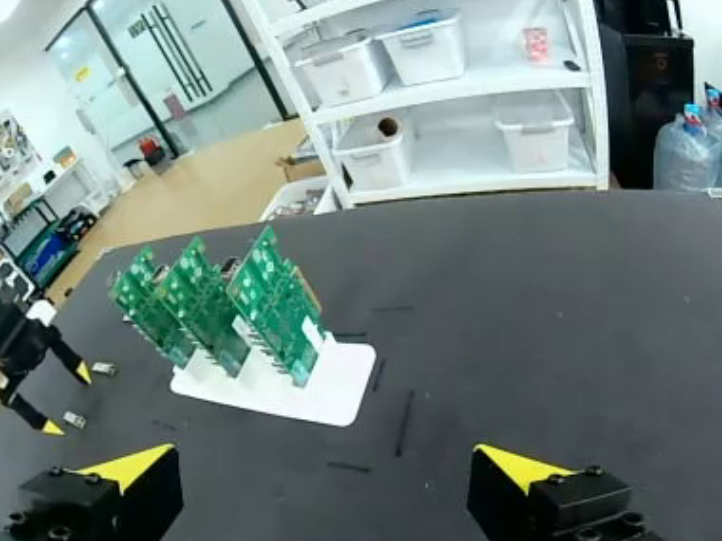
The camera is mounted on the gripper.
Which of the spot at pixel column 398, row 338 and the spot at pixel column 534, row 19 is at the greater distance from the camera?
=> Between the spot at pixel column 398, row 338 and the spot at pixel column 534, row 19, the greater distance from the camera belongs to the spot at pixel column 534, row 19.
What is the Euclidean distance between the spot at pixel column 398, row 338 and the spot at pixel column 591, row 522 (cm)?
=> In the real scene, the spot at pixel column 398, row 338 and the spot at pixel column 591, row 522 are separated by 29.7 cm, point to point.
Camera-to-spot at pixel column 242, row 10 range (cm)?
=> The camera sees the spot at pixel column 242, row 10 at a depth of 281.7 cm.
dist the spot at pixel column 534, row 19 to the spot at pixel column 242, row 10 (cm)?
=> The distance from the spot at pixel column 534, row 19 to the spot at pixel column 242, row 10 is 254.6 cm.
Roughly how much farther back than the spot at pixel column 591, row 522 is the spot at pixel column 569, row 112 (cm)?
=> Behind the spot at pixel column 591, row 522, at a greater camera distance, sits the spot at pixel column 569, row 112, by 124.0 cm.
